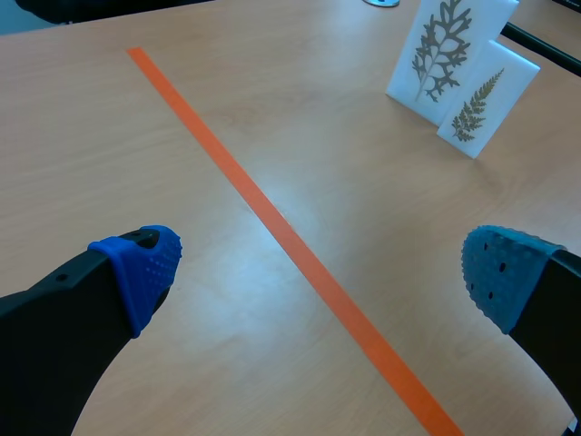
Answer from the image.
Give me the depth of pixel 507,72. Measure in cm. 33.3 cm.
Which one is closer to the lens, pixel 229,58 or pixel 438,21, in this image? Pixel 438,21.
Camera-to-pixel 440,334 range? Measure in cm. 27.3 cm.
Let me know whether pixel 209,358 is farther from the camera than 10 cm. Yes.
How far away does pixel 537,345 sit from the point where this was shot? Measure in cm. 8.6 cm.
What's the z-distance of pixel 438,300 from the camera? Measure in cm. 28.9 cm.
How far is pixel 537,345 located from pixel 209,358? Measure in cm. 20.8 cm.
